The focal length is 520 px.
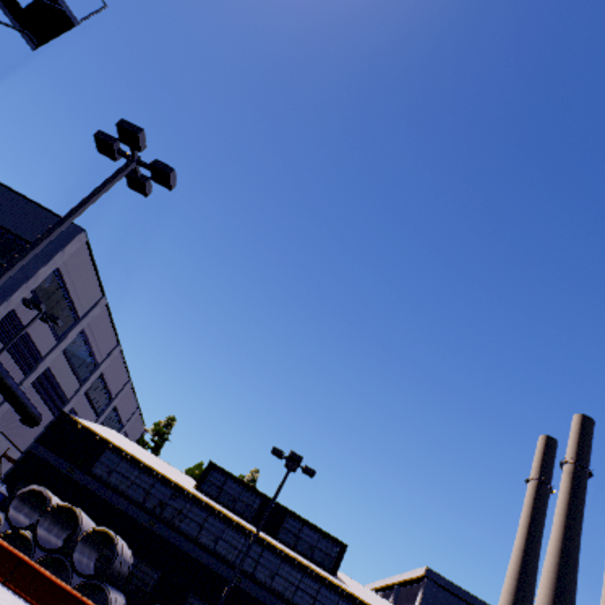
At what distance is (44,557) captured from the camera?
26.1 m

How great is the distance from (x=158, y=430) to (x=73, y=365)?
24.1 metres

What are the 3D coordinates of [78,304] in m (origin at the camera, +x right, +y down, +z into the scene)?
(-14.99, -0.30, 36.21)

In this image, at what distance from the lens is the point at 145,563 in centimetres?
3300

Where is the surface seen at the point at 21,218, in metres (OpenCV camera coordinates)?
(-16.80, -5.38, 31.63)

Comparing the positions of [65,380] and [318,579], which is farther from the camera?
[65,380]

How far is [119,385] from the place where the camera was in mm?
51020

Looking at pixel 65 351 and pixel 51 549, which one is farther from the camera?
pixel 65 351

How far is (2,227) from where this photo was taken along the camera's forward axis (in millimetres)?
31129

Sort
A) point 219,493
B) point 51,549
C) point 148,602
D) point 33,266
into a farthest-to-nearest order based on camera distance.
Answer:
point 219,493
point 148,602
point 33,266
point 51,549

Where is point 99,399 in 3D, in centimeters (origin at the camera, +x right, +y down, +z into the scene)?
(-1783, 799, 4897)

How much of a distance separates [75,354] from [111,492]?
10.8 m

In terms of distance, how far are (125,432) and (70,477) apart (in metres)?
26.4

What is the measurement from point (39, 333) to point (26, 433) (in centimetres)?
977

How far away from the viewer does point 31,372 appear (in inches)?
1392

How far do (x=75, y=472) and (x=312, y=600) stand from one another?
1606 cm

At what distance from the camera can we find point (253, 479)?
64.5 m

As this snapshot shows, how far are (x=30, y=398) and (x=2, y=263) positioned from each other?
11.2m

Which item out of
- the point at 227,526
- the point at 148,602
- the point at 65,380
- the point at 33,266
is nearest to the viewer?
the point at 33,266

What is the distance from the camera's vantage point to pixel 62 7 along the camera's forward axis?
468 inches

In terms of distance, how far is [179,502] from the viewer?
34.8 metres

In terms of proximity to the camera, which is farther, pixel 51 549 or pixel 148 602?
pixel 148 602

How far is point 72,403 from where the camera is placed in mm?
43304
